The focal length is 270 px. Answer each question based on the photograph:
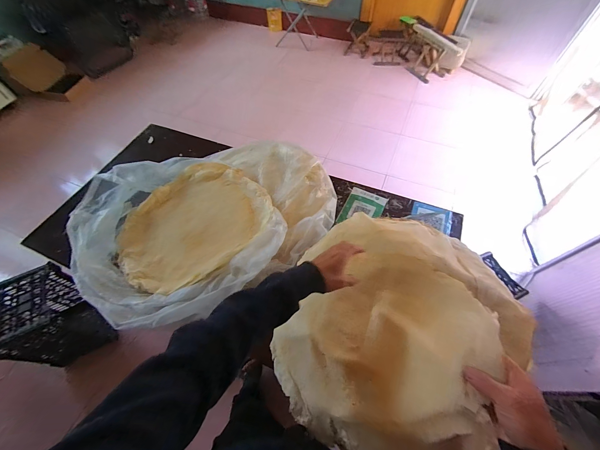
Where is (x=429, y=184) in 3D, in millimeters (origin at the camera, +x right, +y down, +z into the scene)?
(1018, -316, 2096)

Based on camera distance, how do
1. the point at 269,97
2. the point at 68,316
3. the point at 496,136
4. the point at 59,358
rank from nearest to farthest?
the point at 59,358 < the point at 68,316 < the point at 496,136 < the point at 269,97

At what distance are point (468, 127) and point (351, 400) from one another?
253.5cm

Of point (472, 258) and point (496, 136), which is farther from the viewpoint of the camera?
point (496, 136)

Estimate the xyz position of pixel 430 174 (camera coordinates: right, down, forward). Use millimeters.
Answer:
(1039, -404, 2118)

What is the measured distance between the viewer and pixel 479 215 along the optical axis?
1920 mm

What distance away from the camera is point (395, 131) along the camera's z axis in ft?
7.40

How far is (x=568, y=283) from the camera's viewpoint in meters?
1.12

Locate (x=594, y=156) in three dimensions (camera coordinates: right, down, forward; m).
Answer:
(1.618, -0.374, 1.464)

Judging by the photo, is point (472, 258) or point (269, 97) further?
point (269, 97)

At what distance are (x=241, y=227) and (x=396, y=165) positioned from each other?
1720 millimetres

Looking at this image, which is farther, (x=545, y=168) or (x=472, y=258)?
(x=545, y=168)

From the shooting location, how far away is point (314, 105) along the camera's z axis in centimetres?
242.8

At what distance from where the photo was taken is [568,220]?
1.55 m

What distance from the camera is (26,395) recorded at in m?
1.29

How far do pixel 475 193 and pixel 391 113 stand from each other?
98.9 cm

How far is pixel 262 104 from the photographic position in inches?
103.61

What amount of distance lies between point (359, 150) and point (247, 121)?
117.1cm

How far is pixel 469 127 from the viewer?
7.496 ft

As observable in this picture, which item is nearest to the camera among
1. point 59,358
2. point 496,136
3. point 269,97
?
point 59,358

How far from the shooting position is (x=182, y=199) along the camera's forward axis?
943mm

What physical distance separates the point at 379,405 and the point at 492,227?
74.13 inches

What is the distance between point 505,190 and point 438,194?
434mm
